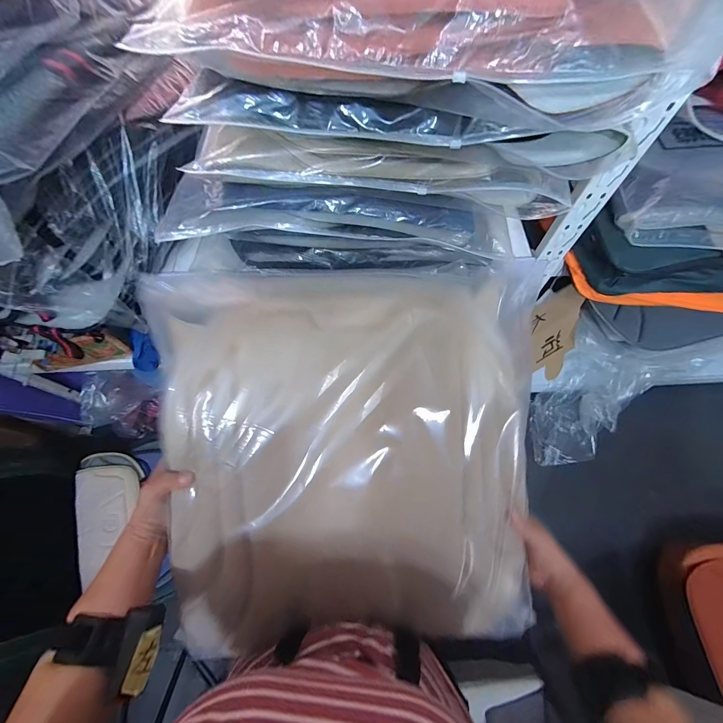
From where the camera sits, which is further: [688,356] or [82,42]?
[688,356]

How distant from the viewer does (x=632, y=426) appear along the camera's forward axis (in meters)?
1.330

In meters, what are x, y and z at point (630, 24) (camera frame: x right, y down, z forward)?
(0.250, -0.313, 0.297)

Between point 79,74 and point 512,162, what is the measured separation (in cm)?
57.3

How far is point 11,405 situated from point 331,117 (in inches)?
52.61

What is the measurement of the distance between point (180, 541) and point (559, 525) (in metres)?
1.687

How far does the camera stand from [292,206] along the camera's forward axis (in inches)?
17.87

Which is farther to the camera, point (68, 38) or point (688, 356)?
point (688, 356)

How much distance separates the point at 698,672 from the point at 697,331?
0.952 metres

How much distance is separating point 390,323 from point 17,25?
0.546 meters

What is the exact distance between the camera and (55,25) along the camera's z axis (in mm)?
397

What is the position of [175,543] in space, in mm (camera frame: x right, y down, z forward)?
(-220, 215, 379)

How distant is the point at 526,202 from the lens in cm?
50.6

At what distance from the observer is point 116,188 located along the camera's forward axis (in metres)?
0.486

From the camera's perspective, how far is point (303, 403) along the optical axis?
14.53 inches

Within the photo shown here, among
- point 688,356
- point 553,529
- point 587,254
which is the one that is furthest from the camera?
point 553,529

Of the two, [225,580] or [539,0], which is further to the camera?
[225,580]

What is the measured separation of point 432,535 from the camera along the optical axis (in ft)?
1.359

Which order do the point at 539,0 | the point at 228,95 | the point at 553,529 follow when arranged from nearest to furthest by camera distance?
the point at 539,0
the point at 228,95
the point at 553,529

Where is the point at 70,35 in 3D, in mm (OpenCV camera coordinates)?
(-376, -421, 414)

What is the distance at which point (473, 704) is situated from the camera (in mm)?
804

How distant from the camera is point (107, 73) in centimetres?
43.7

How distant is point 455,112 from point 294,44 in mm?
182
